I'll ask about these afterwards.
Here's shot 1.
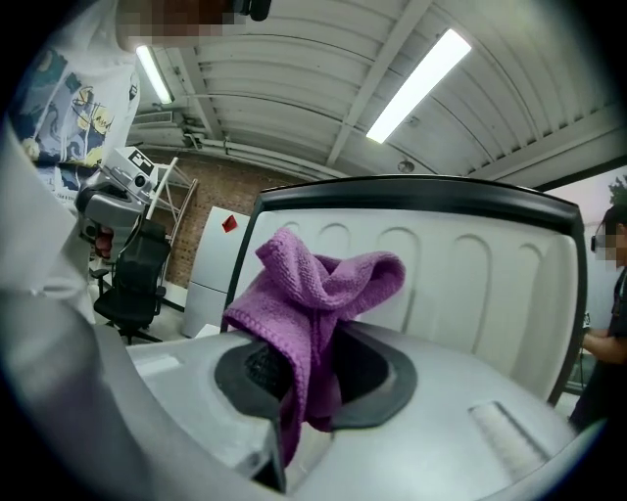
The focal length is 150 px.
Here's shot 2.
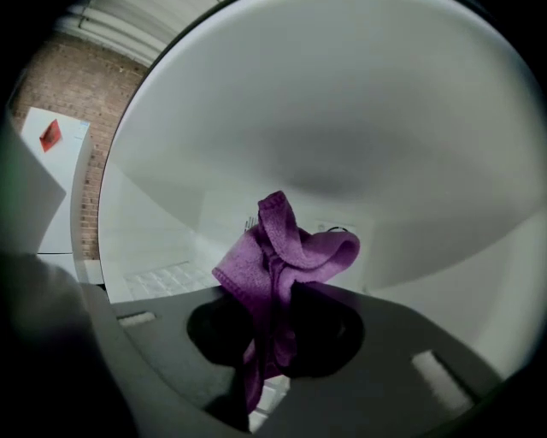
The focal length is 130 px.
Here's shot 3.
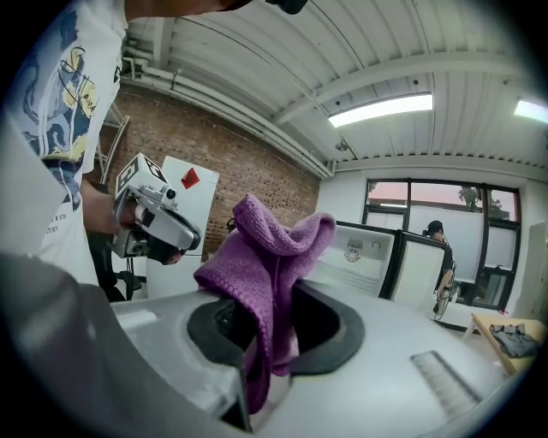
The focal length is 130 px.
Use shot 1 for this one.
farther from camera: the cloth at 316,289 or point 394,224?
point 394,224
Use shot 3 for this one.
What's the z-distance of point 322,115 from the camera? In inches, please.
58.3 inches
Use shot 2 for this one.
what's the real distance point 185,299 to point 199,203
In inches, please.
9.8 inches
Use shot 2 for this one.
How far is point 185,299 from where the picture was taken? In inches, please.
2.0 inches
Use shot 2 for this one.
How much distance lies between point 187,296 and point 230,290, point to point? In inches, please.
0.9 inches
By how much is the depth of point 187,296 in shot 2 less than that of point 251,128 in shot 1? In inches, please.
61.2 inches
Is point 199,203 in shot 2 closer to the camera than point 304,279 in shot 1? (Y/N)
N
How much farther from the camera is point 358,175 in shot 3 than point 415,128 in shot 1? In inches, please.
48.9 inches
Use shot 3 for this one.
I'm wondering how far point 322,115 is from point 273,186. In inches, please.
51.9 inches
